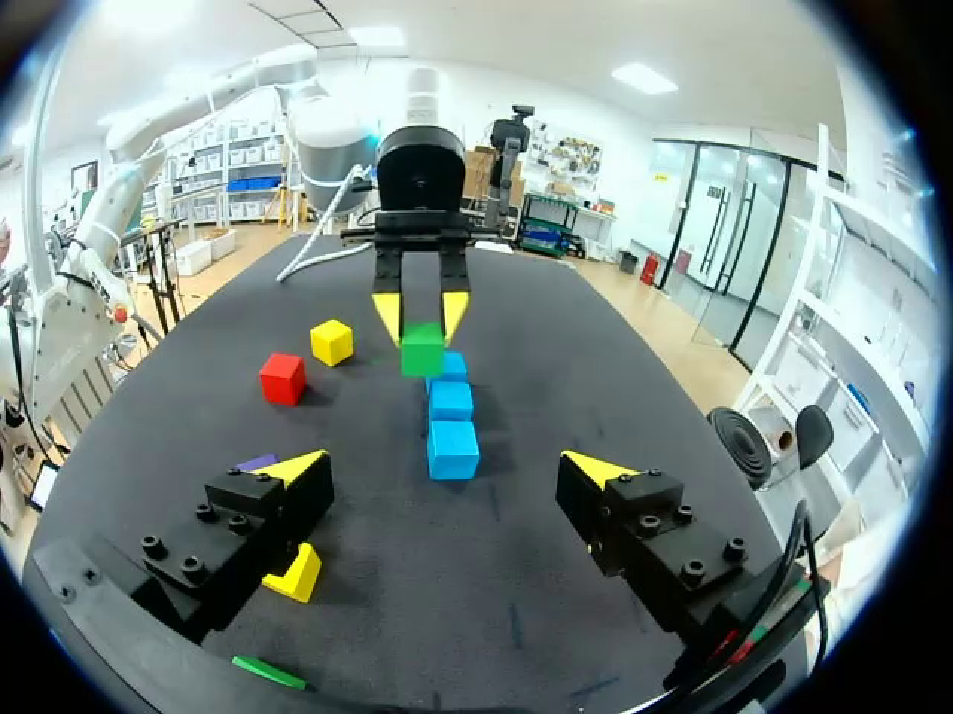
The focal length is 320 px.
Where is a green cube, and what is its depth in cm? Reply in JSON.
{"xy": [422, 342], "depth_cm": 21.6}
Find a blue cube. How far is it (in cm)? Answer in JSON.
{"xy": [451, 442], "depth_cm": 19.7}
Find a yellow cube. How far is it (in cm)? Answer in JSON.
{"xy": [332, 338], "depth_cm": 27.3}
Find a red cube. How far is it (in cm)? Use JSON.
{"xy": [283, 372], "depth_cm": 22.2}
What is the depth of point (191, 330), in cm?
28.6
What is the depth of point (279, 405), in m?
0.23
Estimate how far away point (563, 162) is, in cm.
379.0
